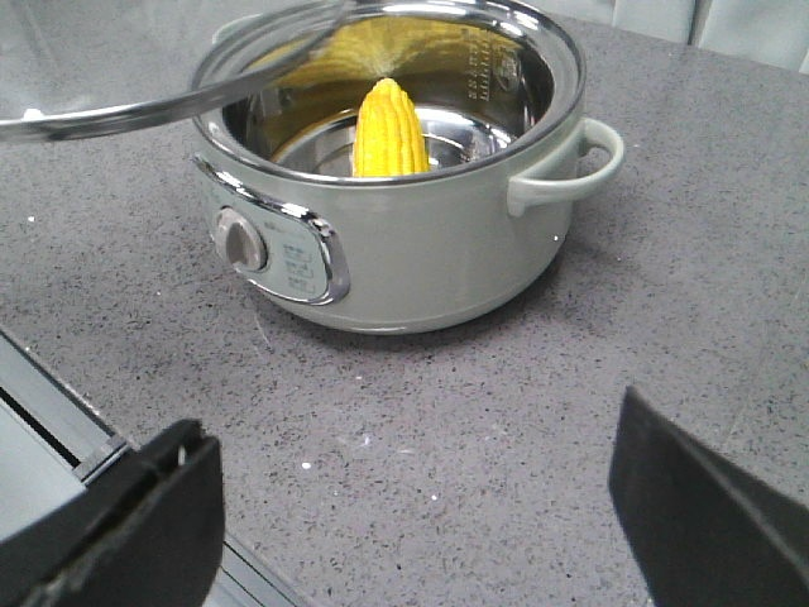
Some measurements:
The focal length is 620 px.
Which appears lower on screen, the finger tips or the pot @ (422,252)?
The finger tips

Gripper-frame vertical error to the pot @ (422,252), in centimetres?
down by 2.8

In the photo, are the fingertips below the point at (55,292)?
Yes

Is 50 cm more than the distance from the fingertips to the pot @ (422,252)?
Yes

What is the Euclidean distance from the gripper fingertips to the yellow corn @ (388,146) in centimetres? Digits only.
30.7

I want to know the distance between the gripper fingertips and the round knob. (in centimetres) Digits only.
26.1

